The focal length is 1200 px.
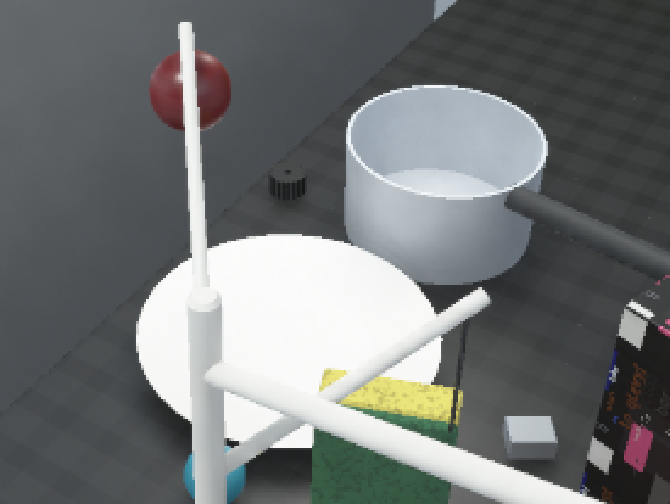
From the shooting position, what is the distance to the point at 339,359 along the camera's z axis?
37.64 inches

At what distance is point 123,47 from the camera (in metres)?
1.44

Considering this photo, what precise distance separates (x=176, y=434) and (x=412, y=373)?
0.607ft

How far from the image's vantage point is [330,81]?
78.84 inches

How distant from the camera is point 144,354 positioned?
92.1 cm

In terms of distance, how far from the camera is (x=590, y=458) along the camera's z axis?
810 millimetres

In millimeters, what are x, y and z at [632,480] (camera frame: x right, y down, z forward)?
(186, 144, 789)

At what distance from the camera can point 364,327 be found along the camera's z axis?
985 mm

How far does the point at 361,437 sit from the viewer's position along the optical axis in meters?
0.40

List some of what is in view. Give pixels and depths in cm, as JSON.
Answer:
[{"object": "block", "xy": [529, 437], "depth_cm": 88.5}, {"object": "pot", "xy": [461, 159], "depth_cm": 114.4}]

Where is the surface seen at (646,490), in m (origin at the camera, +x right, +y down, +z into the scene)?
(0.194, 0.148, 0.783)

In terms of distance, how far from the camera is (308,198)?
1120 mm
